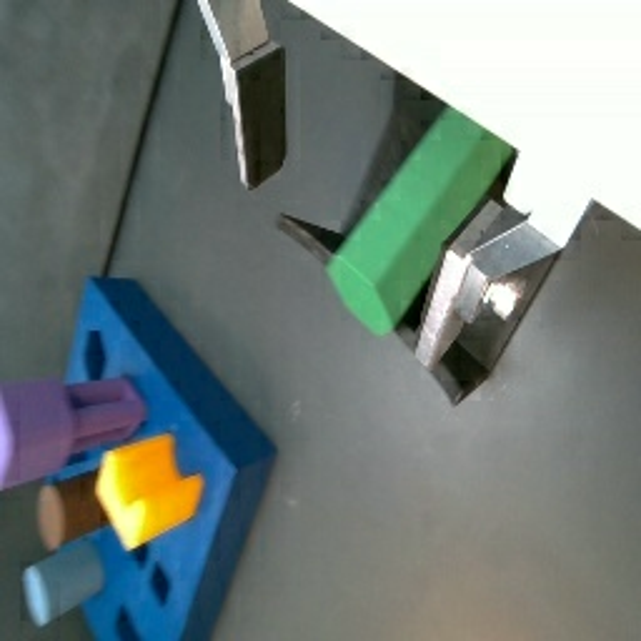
How much distance separates the camera from point 379,96? [mm] Format: JSON
=> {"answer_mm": 268}
Which of the two, point 416,389 or point 286,502, is further from the camera? Format: JSON
=> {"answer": "point 286,502"}
Please report the distance between the lens and point 449,123. [mm] Format: JSON
=> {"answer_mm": 195}
